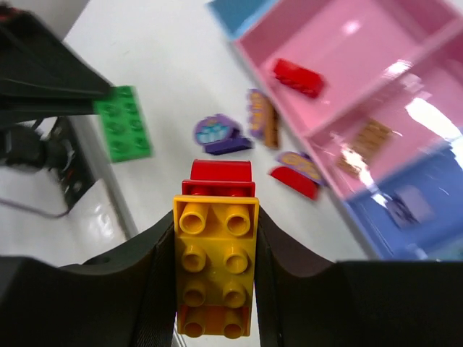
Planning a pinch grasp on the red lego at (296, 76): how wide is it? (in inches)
about 1.2 inches
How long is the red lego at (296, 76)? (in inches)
about 2.7 inches
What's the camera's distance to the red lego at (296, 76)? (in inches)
about 13.3 inches
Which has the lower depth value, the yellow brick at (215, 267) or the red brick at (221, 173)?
the yellow brick
